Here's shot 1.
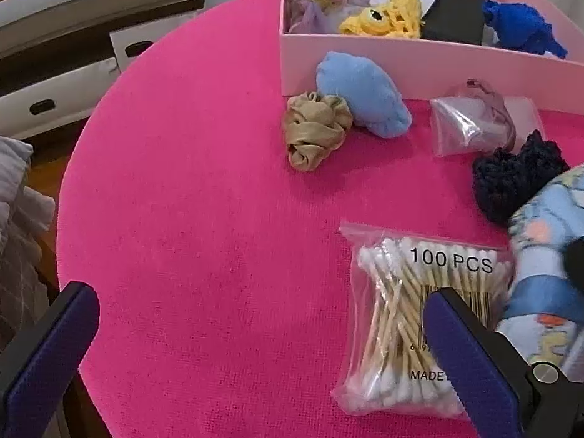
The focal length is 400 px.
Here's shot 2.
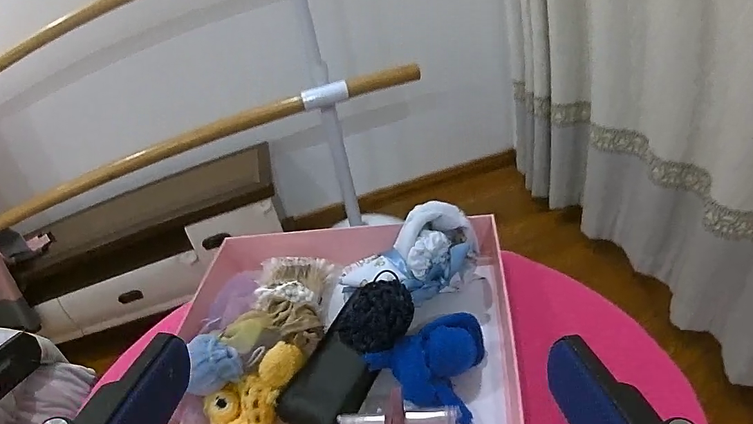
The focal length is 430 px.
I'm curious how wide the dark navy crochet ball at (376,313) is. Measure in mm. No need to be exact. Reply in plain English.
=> From the image, the width of the dark navy crochet ball at (376,313) is estimated at 51 mm.
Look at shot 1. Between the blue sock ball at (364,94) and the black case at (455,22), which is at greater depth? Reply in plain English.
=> Of the blue sock ball at (364,94) and the black case at (455,22), the one with the larger depth is the black case.
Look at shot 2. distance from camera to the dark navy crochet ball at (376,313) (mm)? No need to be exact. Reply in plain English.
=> The distance from the camera to the dark navy crochet ball at (376,313) is 298 mm.
